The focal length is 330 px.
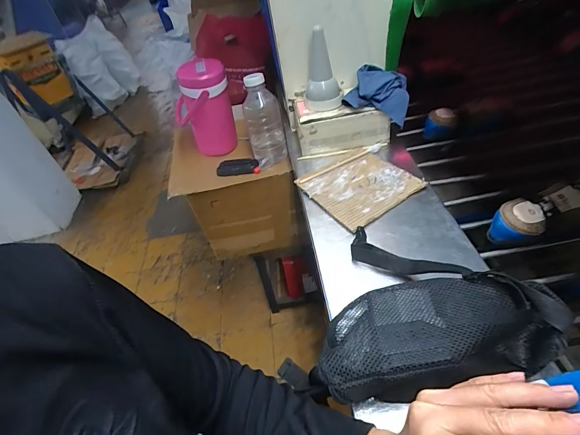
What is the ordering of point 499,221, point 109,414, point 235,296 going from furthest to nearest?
point 235,296
point 499,221
point 109,414

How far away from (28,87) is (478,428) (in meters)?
2.38

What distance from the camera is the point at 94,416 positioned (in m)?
0.17

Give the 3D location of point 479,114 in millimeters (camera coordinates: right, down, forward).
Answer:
(441, -240, 771)

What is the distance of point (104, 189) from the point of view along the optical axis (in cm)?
205.6

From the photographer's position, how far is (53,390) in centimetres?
16.4

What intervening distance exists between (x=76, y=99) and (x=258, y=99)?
6.117ft

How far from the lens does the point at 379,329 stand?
35.7 cm

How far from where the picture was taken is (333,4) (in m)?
0.67

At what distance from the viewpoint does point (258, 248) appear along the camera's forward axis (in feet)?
3.44

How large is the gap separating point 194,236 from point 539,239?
154.9cm

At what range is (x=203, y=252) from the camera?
1619 mm

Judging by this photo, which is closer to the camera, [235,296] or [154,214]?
[235,296]

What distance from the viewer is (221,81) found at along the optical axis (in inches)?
31.81

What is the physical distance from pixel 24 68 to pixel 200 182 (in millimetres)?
1678

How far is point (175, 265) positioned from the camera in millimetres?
1578

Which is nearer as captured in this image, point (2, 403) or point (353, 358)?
point (2, 403)

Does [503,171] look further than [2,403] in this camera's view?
Yes

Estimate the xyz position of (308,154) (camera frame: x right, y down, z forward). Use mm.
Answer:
(41, -139, 727)

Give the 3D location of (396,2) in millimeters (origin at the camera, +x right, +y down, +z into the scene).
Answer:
(213, -428, 658)

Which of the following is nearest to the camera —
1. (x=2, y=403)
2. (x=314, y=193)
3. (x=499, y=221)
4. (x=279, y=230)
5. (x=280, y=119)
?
(x=2, y=403)

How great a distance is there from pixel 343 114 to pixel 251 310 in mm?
981

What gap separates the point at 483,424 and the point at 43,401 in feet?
0.79
